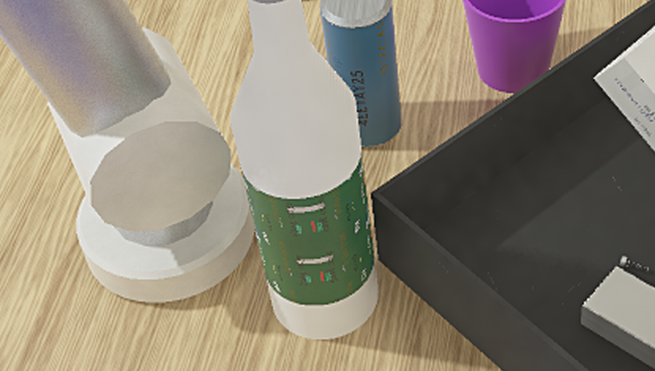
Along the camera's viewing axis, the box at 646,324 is 80 cm out.
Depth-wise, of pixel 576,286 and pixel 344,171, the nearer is pixel 344,171.
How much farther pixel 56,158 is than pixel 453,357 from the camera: 16 cm.
